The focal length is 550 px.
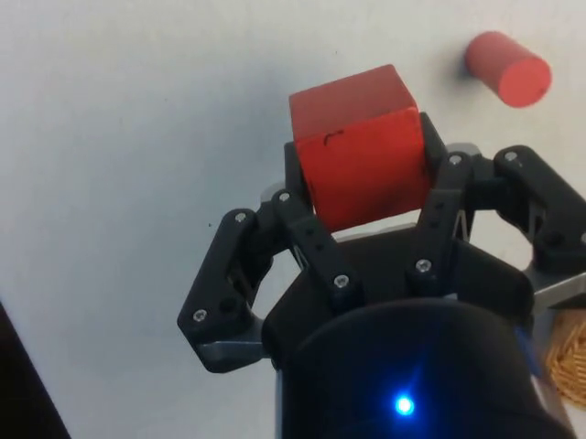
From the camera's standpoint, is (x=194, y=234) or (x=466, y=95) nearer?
(x=466, y=95)

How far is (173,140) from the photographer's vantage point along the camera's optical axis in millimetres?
380

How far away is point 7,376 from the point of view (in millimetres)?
499

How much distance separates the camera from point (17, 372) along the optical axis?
0.496 meters

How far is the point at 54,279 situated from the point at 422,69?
317mm

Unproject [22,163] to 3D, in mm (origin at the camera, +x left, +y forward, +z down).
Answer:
(187, 387, -46)

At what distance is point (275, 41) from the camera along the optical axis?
346 mm

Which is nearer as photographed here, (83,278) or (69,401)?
(83,278)

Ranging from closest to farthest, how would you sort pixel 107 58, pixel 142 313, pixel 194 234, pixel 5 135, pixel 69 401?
pixel 107 58 < pixel 5 135 < pixel 194 234 < pixel 142 313 < pixel 69 401

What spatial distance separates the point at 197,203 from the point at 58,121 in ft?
0.349

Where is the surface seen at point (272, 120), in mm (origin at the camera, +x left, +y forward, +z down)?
(15, 374, -73)

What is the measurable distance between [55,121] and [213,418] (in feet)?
1.028

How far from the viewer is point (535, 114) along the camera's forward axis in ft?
1.236

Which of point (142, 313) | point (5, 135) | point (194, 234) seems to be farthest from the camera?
point (142, 313)

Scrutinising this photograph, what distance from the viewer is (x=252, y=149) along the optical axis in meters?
0.385

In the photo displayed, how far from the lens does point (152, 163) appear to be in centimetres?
38.9

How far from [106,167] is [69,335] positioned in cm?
16.7

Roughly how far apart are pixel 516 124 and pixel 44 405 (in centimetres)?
47.0

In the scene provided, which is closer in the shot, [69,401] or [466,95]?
[466,95]

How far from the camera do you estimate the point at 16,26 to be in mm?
338

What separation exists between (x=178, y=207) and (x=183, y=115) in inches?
2.81

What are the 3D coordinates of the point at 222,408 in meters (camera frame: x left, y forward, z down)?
(0.069, 0.530, 0.170)

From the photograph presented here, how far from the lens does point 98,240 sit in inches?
16.63
